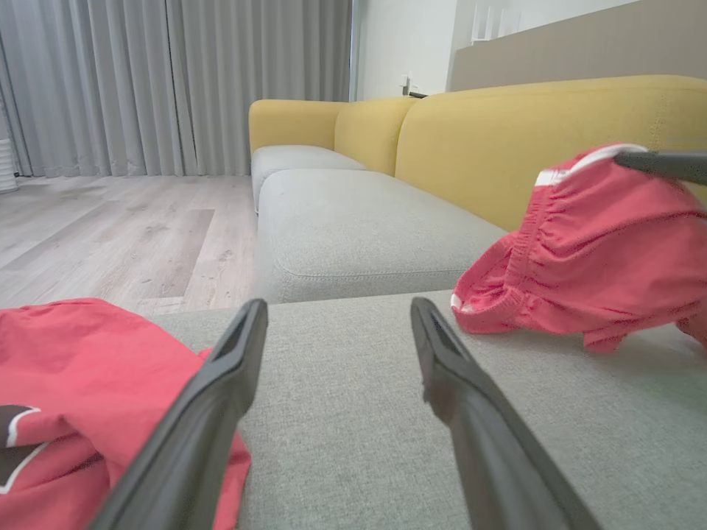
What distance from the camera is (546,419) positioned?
24.0 centimetres

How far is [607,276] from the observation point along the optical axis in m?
0.278

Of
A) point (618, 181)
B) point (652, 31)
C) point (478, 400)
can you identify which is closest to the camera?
point (478, 400)

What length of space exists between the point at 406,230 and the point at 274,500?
1.929 ft

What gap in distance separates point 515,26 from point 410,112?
0.701 meters

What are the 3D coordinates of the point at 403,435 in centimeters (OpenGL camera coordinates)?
(3.2, -10.6, -22.0)

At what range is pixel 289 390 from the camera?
0.251 metres

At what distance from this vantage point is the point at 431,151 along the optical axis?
1317mm

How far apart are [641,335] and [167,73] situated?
367.7 centimetres

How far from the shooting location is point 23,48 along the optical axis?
267.4 cm

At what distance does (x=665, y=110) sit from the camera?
612mm

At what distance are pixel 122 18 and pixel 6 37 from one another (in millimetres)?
910

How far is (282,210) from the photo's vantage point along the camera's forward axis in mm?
875

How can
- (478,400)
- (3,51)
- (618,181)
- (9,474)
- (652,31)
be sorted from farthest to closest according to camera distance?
(3,51)
(652,31)
(618,181)
(9,474)
(478,400)

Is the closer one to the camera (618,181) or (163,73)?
(618,181)

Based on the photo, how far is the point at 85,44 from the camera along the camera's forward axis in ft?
9.162

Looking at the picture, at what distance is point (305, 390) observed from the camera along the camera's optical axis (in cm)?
25.2

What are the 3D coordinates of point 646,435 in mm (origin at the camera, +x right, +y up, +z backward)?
(192, -112, -231)

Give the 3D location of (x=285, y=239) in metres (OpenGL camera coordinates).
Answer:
(-0.130, 0.048, -0.686)

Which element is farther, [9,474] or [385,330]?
[385,330]

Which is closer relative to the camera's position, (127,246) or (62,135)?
(127,246)

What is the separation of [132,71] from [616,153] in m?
3.702

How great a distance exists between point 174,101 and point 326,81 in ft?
4.516
